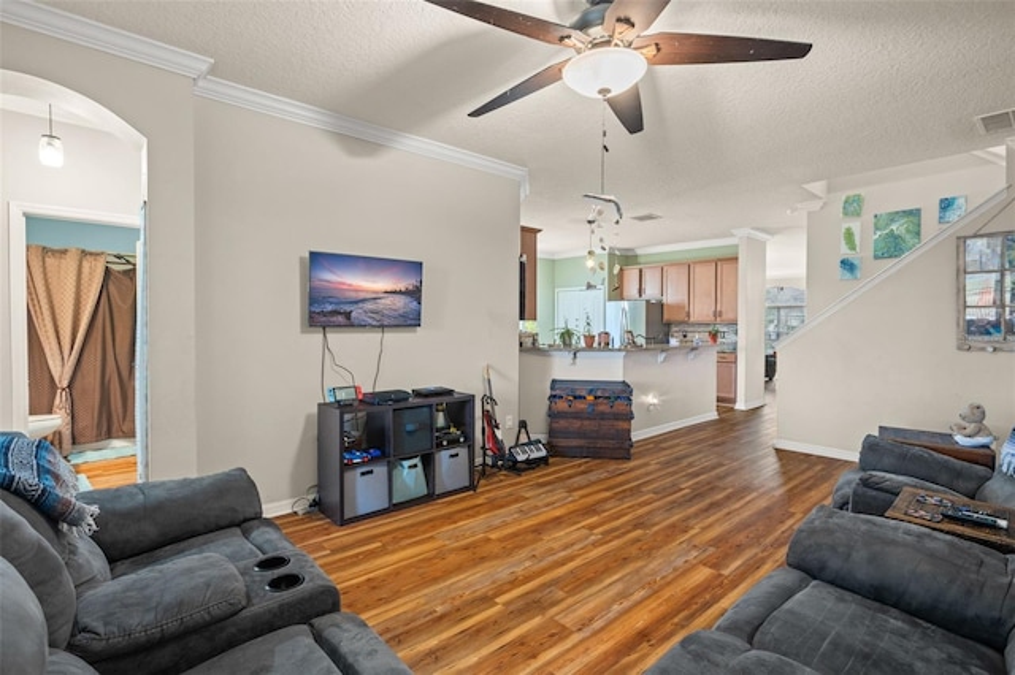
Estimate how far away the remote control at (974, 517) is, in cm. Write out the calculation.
Edges: (942, 510), (1008, 525)
True size across the view ≈ 26.8 cm
Size in pixels = sqrt((1008 - 942)^2 + (525 - 510)^2) = 68 px
Focal length ≈ 480 px
Depth = focal length * true size / size in pixels = 480 * 26.8 / 68 = 189.2 cm
